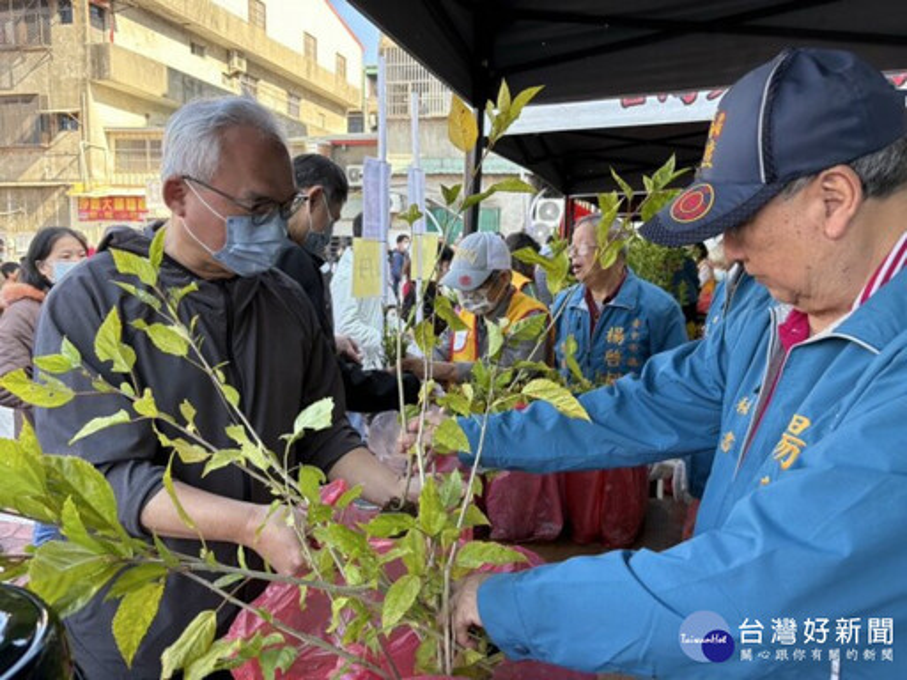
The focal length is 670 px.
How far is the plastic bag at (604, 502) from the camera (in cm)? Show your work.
Edge pixels: (562, 497), (648, 497)
Actual span ≈ 29.3 cm
Span in the image = 648 - 562 = 86 px
Distance from the camera = focal length × actual span / span in the image = 670 × 29.3 / 86 = 228.3 cm
